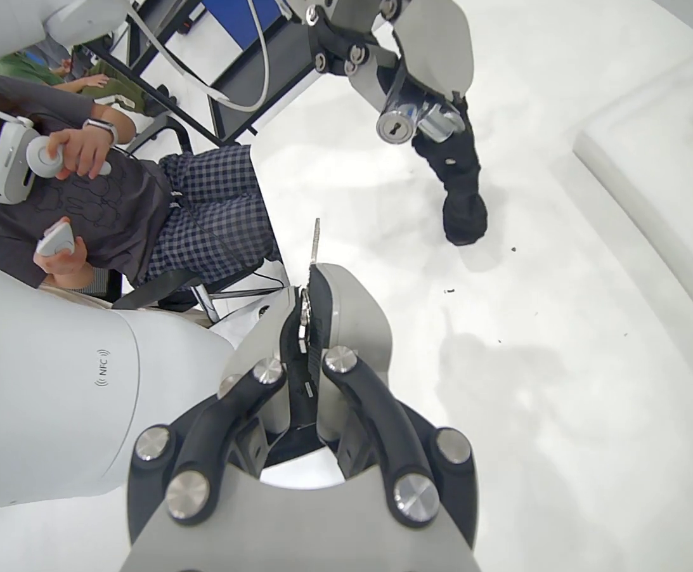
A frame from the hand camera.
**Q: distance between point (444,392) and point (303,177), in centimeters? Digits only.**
40.7

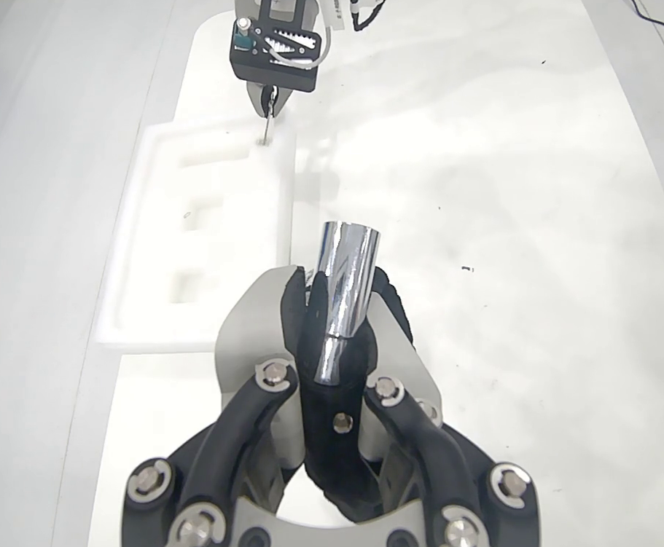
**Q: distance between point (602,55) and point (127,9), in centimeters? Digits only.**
233.6

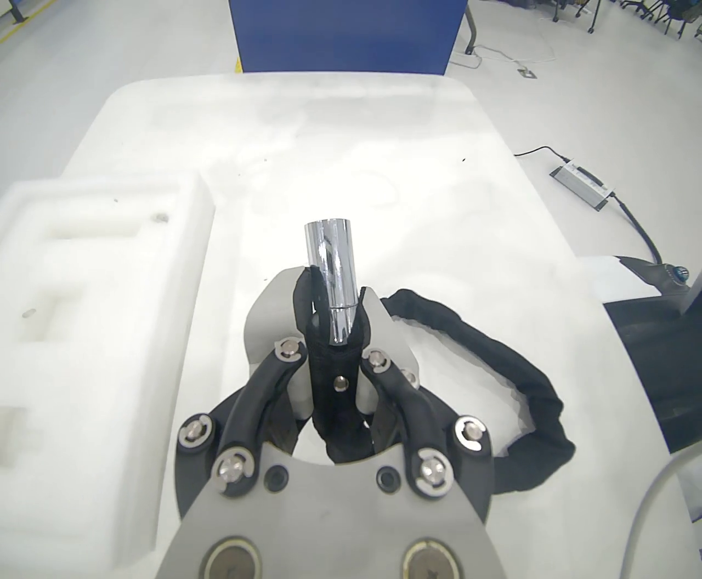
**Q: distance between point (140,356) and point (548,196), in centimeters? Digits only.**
164.8

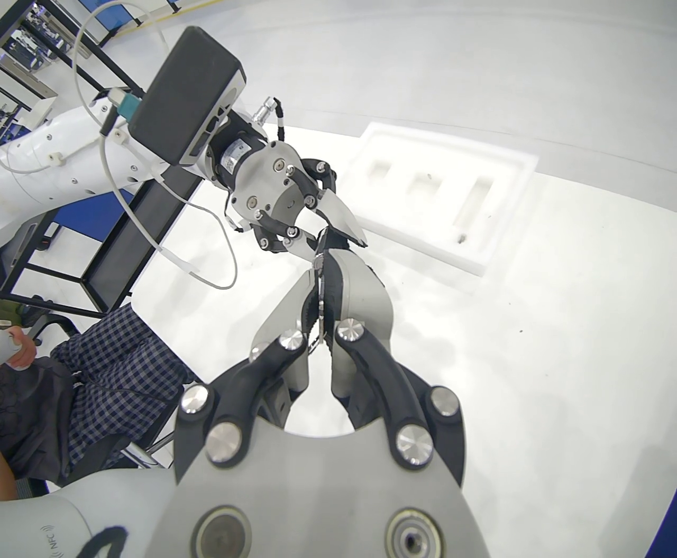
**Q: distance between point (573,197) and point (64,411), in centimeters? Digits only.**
115.6

